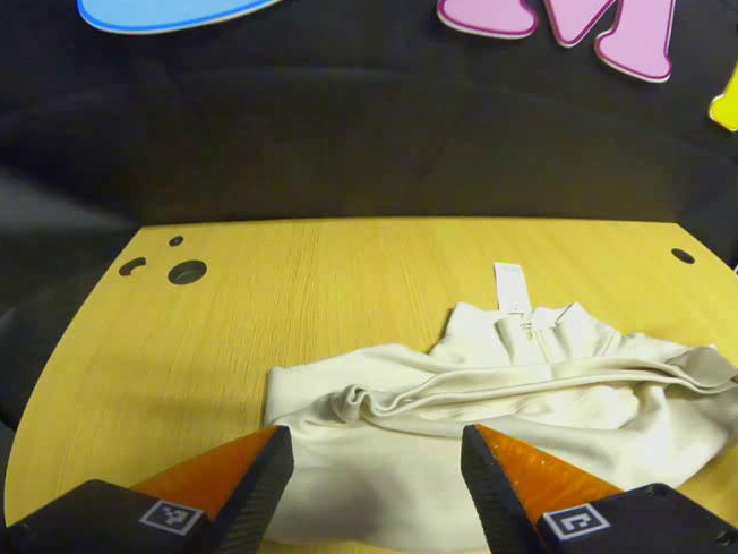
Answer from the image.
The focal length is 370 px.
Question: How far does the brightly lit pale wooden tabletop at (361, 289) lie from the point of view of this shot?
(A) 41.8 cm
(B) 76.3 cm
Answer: (A) 41.8 cm

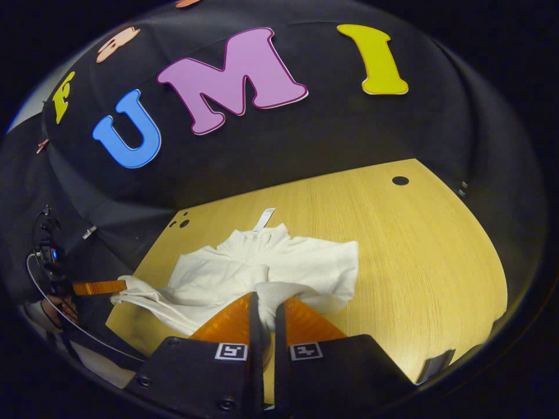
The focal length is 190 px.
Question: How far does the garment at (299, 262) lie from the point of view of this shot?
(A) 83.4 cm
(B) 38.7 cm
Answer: (B) 38.7 cm

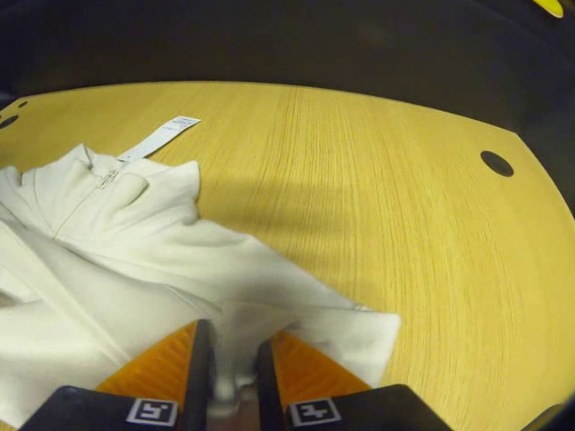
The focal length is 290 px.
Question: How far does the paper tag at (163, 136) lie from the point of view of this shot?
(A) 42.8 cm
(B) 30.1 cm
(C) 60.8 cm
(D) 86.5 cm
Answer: (B) 30.1 cm

